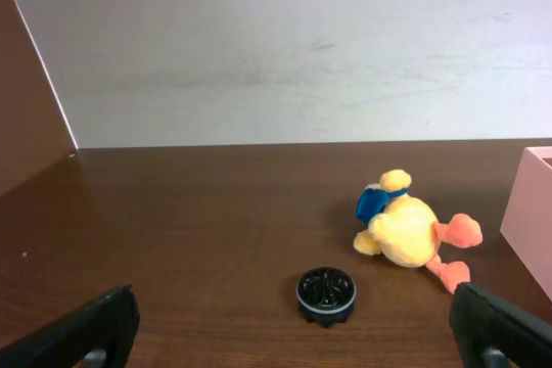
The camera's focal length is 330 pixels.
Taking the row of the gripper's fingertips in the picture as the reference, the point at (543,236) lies above it.
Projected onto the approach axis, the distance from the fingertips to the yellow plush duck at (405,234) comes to 7.2 inches.
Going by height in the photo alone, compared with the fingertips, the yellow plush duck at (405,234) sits higher.
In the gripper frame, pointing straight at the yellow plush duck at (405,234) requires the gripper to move down.
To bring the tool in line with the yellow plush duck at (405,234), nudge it right.
